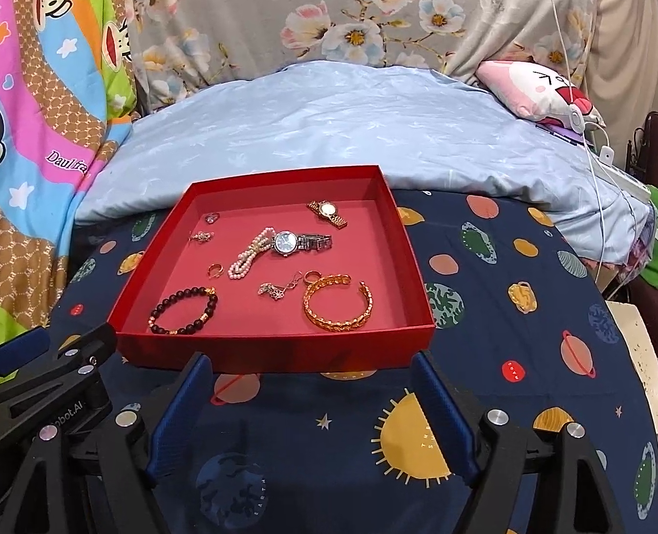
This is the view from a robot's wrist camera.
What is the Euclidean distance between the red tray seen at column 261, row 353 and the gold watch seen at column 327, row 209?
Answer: approx. 204 millimeters
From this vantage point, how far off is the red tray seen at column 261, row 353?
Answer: approx. 188 millimeters
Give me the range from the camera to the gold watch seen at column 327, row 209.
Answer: approx. 346 millimeters
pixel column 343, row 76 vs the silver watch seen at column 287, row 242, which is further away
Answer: pixel column 343, row 76
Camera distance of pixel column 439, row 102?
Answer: approx. 698 millimeters
